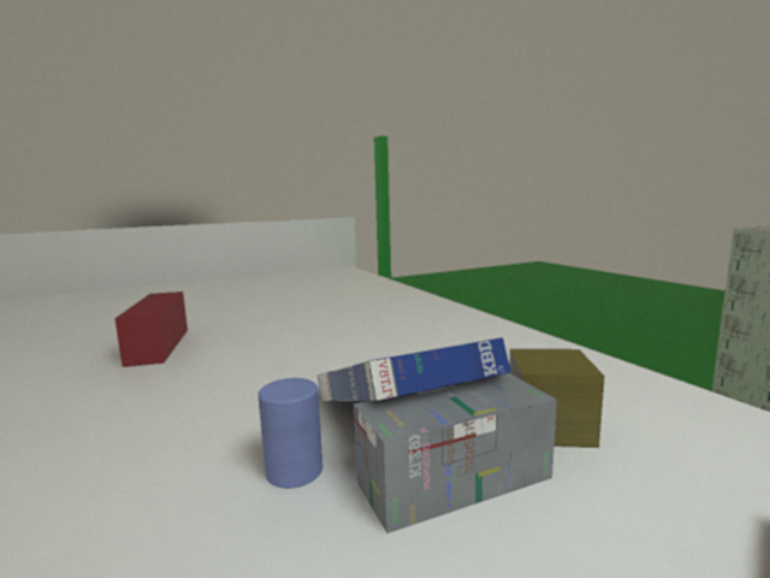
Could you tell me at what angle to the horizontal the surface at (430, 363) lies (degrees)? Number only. 66
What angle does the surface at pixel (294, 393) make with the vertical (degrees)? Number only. 89
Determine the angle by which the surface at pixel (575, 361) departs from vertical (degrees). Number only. 90
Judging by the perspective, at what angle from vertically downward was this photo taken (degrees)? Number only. 78
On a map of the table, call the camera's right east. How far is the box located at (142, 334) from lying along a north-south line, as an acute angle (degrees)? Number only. 12
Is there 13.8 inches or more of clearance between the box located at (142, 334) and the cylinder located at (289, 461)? No
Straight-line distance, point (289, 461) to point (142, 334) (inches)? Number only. 9.6
